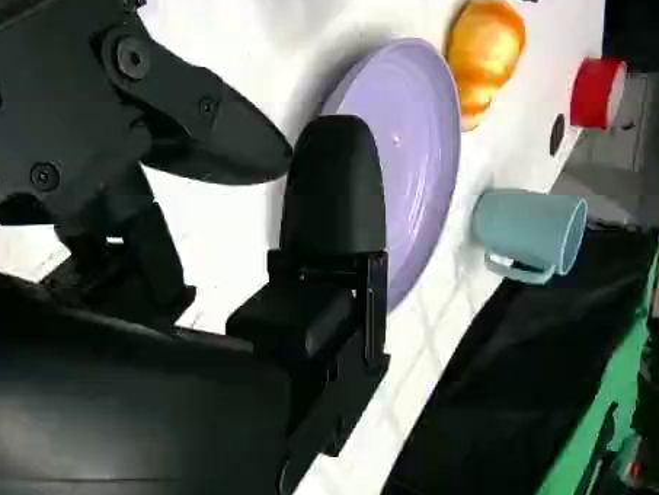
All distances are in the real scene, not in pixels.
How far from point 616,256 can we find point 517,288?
207mm

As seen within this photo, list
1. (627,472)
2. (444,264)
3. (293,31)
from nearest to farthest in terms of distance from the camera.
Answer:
1. (293,31)
2. (444,264)
3. (627,472)

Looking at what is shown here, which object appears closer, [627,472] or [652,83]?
[627,472]

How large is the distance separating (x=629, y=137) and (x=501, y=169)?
1.599m

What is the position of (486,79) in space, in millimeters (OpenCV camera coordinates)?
(123, -132, 454)

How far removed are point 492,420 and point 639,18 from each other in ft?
2.279

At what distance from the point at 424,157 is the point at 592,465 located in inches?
36.62

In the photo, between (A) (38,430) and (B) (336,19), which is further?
(B) (336,19)

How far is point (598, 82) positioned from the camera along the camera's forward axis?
75.2cm

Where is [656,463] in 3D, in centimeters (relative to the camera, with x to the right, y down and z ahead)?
(226.0, 149.9, 403.3)

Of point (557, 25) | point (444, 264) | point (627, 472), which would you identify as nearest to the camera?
point (444, 264)

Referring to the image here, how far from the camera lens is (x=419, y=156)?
44.6 centimetres

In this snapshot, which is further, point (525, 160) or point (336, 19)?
point (525, 160)

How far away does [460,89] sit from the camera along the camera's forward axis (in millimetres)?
457

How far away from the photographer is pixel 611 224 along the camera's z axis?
1.228 m

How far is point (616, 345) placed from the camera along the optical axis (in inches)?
40.87

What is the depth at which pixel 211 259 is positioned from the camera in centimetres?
29.7

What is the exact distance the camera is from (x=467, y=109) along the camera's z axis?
466 mm

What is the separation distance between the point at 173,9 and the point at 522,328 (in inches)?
39.10

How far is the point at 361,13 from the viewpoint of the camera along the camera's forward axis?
35.1 cm

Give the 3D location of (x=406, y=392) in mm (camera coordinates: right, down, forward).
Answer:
(75, 143, 566)

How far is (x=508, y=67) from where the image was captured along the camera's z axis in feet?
1.509

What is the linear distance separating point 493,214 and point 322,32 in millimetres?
320
